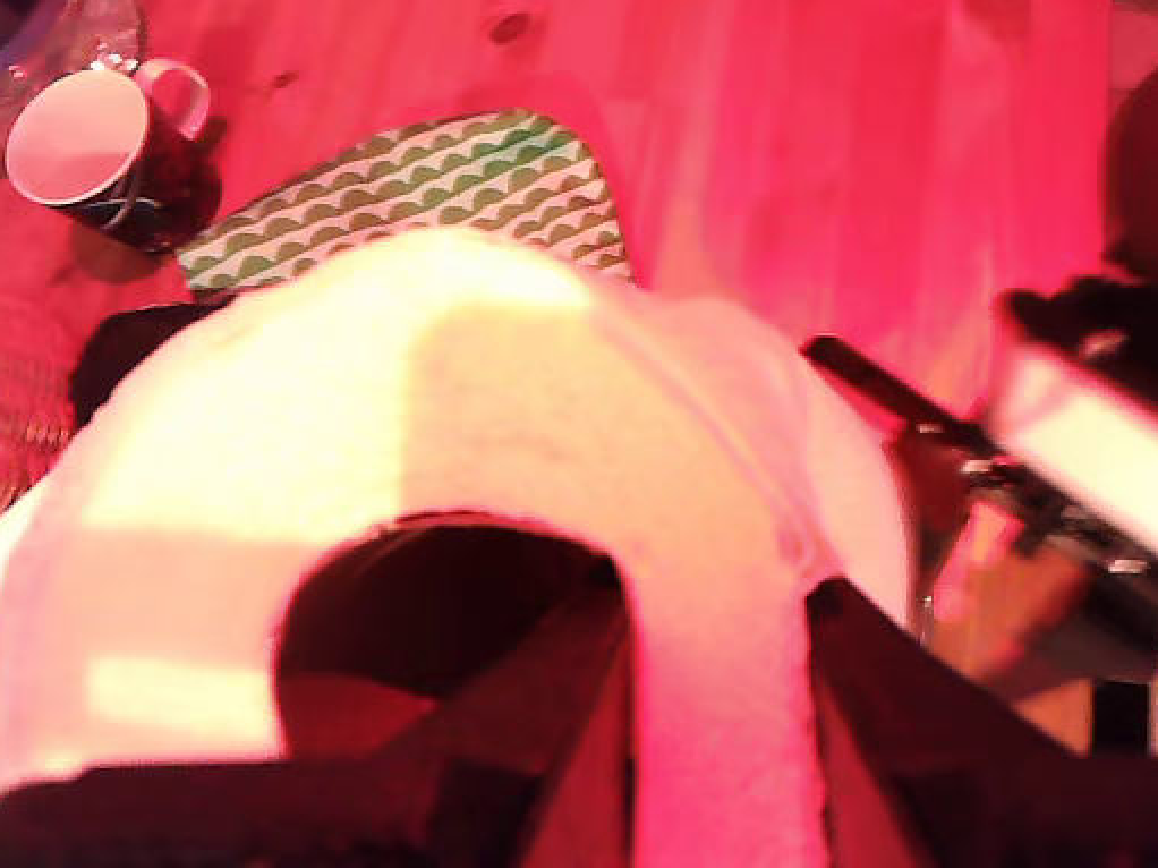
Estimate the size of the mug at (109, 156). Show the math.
Actual size: about 9.3 cm
Edge pixels: (103, 68), (116, 240)
Apparent size = sqrt((116 - 103)^2 + (240 - 68)^2) = 172 px
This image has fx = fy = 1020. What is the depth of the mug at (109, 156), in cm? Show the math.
Depth = focal length * actual size / apparent size = 1020 * 9.3 / 172 = 55.2 cm
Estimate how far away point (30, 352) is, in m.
0.509
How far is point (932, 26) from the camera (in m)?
0.578
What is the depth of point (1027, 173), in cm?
53.8
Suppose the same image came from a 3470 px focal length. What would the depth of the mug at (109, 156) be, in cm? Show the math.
Depth = focal length * actual size / apparent size = 3470 * 9.3 / 172 = 187.6 cm
